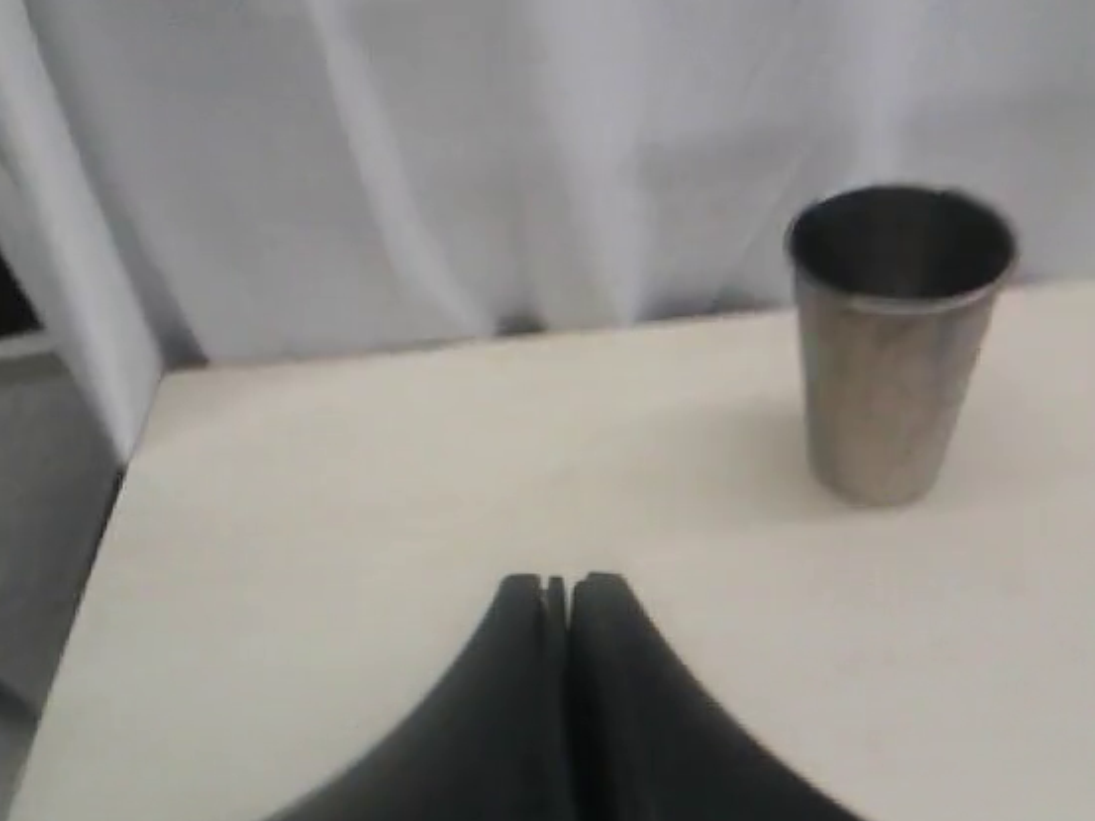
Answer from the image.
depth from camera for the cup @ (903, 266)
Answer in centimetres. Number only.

44.1

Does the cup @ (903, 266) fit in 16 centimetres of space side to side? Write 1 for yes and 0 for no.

1

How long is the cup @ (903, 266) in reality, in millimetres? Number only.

147

